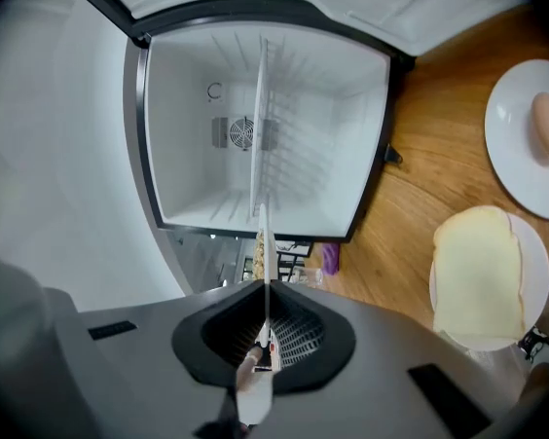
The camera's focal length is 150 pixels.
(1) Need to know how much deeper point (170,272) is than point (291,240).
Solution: Roughly 138.5 centimetres
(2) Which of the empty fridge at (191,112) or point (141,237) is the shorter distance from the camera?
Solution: The empty fridge at (191,112)
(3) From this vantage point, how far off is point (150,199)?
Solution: Roughly 24.9 centimetres
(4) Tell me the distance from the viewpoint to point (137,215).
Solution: Roughly 118.7 centimetres
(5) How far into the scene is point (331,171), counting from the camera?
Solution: Roughly 38.7 centimetres
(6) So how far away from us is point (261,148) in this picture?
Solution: Roughly 40.1 centimetres
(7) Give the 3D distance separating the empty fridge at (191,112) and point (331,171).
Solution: Roughly 41.1 centimetres
